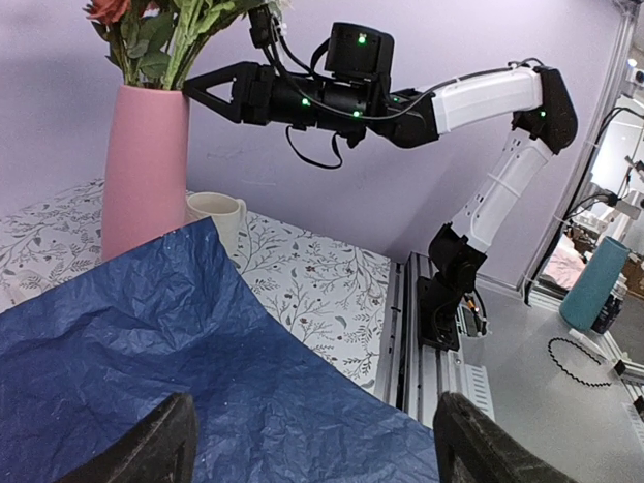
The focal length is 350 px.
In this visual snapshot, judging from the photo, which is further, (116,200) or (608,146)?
(608,146)

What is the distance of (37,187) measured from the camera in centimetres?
54.1

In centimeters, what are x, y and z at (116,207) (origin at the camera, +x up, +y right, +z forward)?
(4.0, -24.6, 37.2)

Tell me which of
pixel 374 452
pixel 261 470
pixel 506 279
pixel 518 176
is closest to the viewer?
pixel 261 470

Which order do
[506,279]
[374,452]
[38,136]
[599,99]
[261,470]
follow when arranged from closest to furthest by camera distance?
1. [261,470]
2. [374,452]
3. [38,136]
4. [599,99]
5. [506,279]

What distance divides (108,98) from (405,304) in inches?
30.10

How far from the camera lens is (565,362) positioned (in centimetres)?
53.2

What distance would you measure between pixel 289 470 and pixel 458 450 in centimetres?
27.0

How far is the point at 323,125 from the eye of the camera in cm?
37.4

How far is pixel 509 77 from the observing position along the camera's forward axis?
37.7 centimetres

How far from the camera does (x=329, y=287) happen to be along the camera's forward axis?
1.924 ft

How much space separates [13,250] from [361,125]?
557 millimetres

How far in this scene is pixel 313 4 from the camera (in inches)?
24.12

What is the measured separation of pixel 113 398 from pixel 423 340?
423 millimetres

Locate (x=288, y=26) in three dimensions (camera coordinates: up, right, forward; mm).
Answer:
(449, -68, 641)

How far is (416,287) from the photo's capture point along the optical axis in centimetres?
65.9

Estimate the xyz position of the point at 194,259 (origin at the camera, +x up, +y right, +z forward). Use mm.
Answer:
(-23, -161, 428)

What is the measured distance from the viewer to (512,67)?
1.327 feet

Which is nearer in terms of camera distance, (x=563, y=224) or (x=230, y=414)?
(x=230, y=414)

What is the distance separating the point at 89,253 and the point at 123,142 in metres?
0.241

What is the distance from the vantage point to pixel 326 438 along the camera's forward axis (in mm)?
327

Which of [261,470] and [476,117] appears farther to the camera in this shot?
[476,117]

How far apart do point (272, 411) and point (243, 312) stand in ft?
0.492
